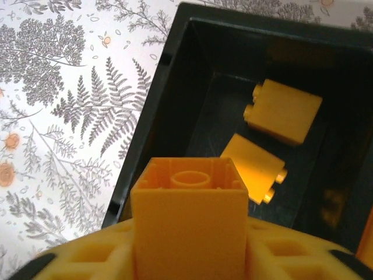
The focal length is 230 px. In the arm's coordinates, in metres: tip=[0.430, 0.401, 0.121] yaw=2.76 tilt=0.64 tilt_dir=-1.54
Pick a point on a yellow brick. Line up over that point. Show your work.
Yellow brick: at (189, 219)
Where the gripper would land: (191, 226)
Gap right in the image ≈ 0.009 m
Gap up in the image ≈ 0.009 m
Image right, in the arm's axes = (cos(yaw), sin(yaw)) = (cos(2.76), sin(2.76)) = (-0.928, 0.372)
Image up, in the arm's axes = (-sin(yaw), cos(yaw)) = (-0.372, -0.928)
Move = gap right · image right + gap up · image up = 0.009 · (-0.928, 0.372) + 0.009 · (-0.372, -0.928) = (-0.012, -0.005) m
New position = tip + move = (0.430, 0.401) + (-0.012, -0.005) = (0.418, 0.396) m
Length of the move = √((-0.012)² + (-0.005)²) = 0.013 m
Lined up before moving (within 0.02 m)? 0.013 < 0.02, so yes
